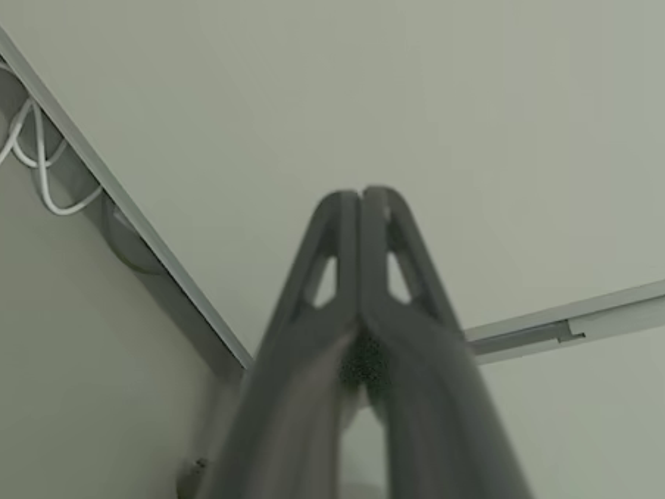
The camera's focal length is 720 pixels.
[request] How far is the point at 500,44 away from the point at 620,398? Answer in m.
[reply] The segment joining the point at 500,44 and the point at 620,398 has a length of 0.570 m.
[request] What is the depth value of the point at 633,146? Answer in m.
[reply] In this image, the depth of the point at 633,146 is roughly 0.742 m.
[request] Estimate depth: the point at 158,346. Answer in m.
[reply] The range from the camera to the point at 158,346 is 0.975 m.
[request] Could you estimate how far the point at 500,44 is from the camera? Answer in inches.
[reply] In this image, the depth of the point at 500,44 is roughly 26.8 in.
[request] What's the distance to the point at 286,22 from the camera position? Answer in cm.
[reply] The range from the camera to the point at 286,22 is 68.6 cm.
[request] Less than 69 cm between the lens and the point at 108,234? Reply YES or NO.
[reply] NO.
